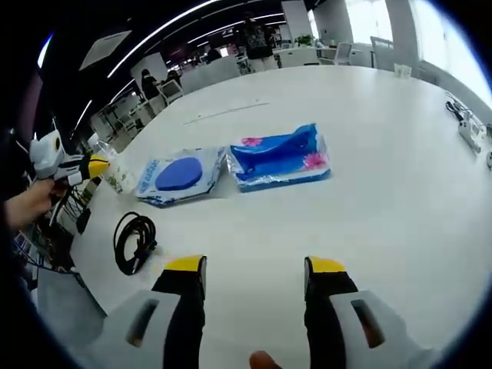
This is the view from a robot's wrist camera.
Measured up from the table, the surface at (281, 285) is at 0 mm.
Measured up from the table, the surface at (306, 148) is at 15 mm.
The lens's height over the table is 163 mm.
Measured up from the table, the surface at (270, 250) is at 0 mm.
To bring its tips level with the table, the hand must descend 31 mm.
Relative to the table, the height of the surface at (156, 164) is 17 mm.
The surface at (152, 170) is 16 mm above the table.
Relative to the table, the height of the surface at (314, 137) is 32 mm.
